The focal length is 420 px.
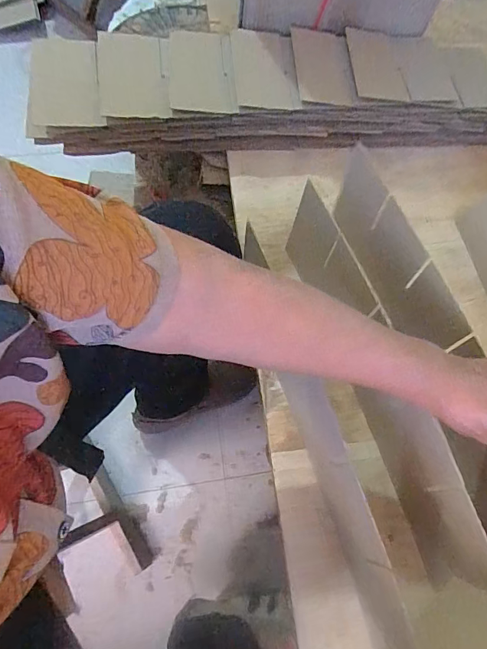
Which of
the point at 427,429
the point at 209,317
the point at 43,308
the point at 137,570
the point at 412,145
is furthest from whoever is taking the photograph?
the point at 137,570

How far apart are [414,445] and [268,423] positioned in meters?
0.15

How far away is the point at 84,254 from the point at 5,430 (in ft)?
0.47

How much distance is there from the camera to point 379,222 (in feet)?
1.53

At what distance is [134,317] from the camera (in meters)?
0.25

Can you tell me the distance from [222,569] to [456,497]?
487 mm

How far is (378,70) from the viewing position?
0.64 m

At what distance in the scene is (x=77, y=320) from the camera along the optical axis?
231 millimetres

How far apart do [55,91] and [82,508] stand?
38.39 inches

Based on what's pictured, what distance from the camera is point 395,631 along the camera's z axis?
34.5 centimetres

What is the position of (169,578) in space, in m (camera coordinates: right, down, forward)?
(-0.121, 0.421, 0.696)

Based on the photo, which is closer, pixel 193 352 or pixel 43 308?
pixel 43 308

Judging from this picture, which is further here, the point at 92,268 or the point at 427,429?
the point at 427,429

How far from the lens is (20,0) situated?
99.3cm

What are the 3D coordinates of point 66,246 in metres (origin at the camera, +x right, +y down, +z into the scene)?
(-0.085, -0.037, 0.206)

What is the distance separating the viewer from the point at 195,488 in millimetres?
750

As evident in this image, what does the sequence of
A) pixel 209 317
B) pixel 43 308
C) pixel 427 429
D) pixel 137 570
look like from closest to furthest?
1. pixel 43 308
2. pixel 209 317
3. pixel 427 429
4. pixel 137 570

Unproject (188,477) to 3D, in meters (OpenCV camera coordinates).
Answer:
(-0.099, 0.275, 0.756)

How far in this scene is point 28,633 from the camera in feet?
1.17

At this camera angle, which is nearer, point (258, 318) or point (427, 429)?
point (258, 318)

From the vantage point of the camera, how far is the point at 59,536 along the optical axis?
319mm

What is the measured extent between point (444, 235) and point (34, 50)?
100.6 cm

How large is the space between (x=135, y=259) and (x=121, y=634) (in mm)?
675
